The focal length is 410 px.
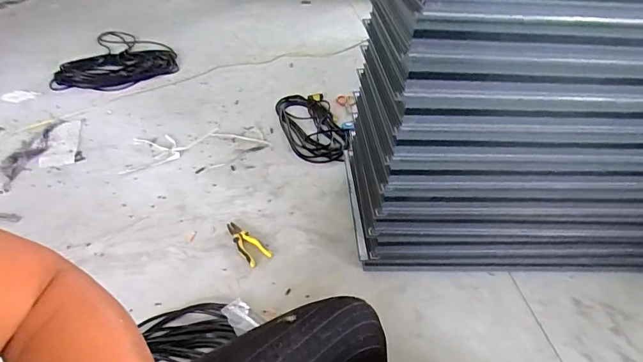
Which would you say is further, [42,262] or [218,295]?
[218,295]

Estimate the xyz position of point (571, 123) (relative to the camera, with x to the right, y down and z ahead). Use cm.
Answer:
(54.9, -12.6, 89.5)

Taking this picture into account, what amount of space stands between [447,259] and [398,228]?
0.196m

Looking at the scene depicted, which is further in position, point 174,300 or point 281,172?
point 281,172

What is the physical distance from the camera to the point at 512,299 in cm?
108.2

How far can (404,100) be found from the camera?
2.707 feet

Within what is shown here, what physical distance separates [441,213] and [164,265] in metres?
0.766

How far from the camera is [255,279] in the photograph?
3.682 ft

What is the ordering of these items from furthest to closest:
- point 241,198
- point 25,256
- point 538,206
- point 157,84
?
point 157,84
point 241,198
point 538,206
point 25,256

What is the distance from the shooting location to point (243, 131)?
1.634 meters

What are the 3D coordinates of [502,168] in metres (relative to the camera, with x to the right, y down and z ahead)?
(0.430, -0.030, 0.968)

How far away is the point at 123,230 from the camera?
4.016ft

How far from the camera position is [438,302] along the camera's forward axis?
1.080 meters

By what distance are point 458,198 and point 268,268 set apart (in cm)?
55.0

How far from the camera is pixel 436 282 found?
1.125 m

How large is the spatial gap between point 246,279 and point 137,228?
38.9 cm

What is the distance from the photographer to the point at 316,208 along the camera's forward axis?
54.40 inches

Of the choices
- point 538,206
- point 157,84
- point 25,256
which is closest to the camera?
point 25,256

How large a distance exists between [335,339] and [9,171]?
139.7cm

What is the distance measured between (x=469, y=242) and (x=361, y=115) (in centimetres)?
51.2

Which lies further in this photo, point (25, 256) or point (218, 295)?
point (218, 295)

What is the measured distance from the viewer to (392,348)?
1056 mm

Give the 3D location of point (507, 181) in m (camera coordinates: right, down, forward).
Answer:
(0.456, 0.001, 0.996)
